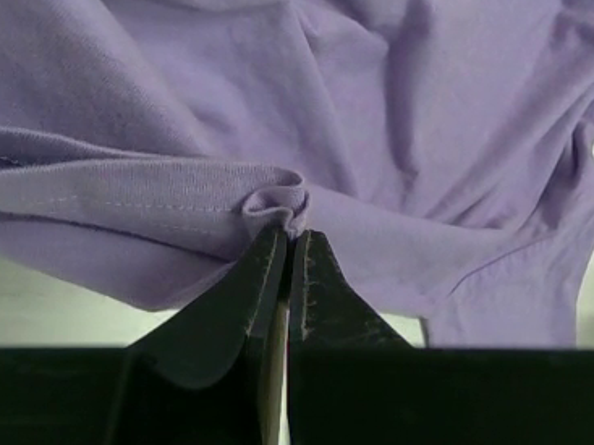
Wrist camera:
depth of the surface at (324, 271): 11 centimeters
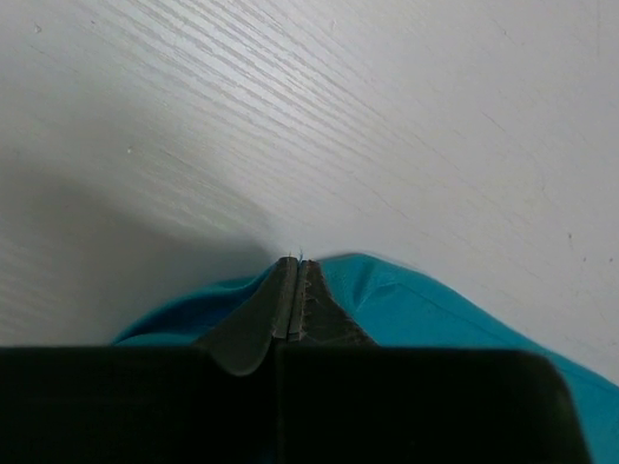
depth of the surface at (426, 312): 20 centimeters
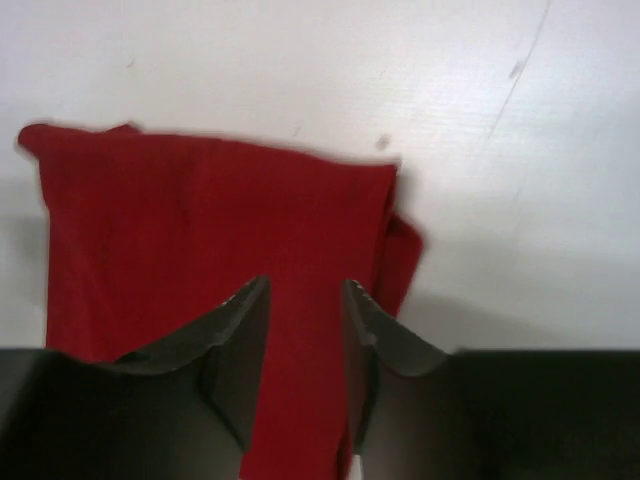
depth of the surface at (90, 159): 30 centimeters
